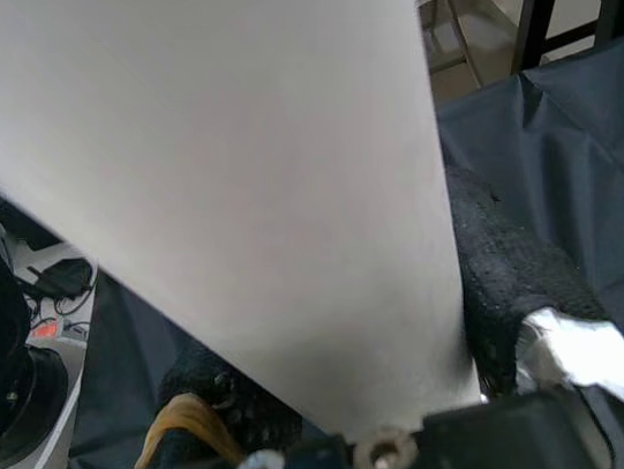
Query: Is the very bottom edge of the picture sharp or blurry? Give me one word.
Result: Blurry
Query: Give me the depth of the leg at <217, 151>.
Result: Somewhere near 5 cm.
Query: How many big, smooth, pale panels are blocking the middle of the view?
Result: Just one.
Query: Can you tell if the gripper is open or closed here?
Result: No, its fingers can't be made out clearly enough to say whether it is open or closed.
